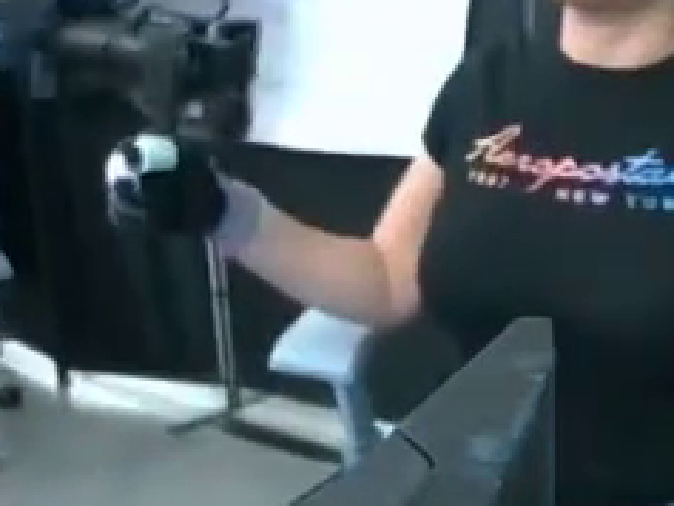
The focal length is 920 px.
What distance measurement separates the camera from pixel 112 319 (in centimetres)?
290.6

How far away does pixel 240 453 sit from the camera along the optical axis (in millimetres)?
2589

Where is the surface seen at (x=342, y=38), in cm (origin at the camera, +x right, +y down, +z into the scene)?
(1.9, -52.7, 229.9)

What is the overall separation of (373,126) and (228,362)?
2.746 feet

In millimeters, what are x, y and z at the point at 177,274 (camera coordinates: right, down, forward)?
(-421, 56, 2739)

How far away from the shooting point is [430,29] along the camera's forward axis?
2185 millimetres

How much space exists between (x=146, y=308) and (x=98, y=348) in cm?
24.0

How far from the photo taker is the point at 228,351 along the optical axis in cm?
272.5

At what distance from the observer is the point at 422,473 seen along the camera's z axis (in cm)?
6.9

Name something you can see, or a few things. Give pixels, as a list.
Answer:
- person (621, 174)

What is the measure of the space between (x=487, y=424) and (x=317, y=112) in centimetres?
233.4

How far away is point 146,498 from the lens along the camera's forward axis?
2.375 m

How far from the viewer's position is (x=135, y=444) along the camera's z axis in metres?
2.668

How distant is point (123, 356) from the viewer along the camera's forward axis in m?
2.924

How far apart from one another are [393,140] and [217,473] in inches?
37.33
